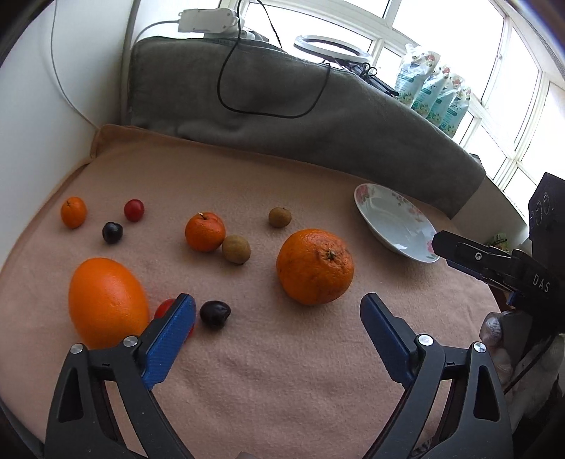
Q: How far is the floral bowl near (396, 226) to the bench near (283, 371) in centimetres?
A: 30.2 centimetres
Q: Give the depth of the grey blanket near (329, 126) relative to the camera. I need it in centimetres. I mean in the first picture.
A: 31.1 centimetres
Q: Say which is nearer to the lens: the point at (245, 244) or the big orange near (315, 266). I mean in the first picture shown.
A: the big orange near (315, 266)
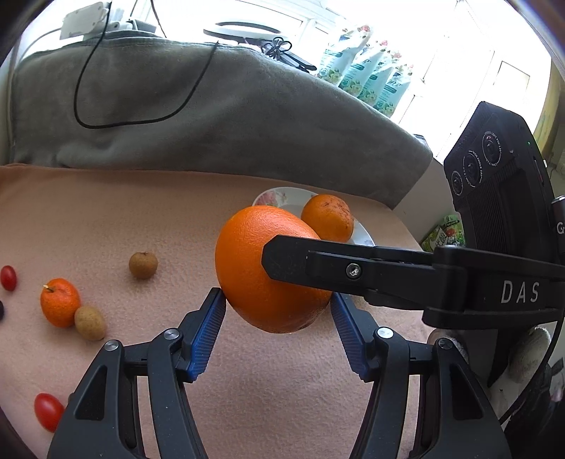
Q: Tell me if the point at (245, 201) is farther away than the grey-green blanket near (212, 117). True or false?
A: true
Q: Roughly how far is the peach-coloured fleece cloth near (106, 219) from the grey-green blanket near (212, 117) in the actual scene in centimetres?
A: 17.2 centimetres
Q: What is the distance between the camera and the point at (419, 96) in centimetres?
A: 101.5 centimetres
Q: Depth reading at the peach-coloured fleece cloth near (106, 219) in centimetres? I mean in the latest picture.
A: 18.7 centimetres
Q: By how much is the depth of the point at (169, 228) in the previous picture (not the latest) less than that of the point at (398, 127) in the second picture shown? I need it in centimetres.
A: 11.2 centimetres
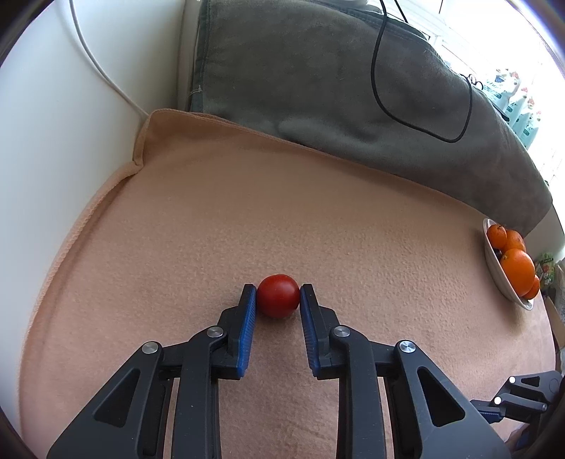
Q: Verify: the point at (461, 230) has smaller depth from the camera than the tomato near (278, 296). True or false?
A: false
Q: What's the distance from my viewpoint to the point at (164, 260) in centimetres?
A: 12.8 centimetres
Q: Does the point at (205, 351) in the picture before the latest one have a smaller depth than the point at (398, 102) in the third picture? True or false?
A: true
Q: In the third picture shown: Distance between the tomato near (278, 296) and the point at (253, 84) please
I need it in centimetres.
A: 21.9 centimetres
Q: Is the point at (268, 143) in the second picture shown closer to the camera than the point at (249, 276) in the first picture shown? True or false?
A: false
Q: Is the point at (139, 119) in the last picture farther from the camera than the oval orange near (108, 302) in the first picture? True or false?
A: true
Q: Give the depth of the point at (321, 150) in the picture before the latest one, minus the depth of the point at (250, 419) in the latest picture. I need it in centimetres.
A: 24.2 centimetres
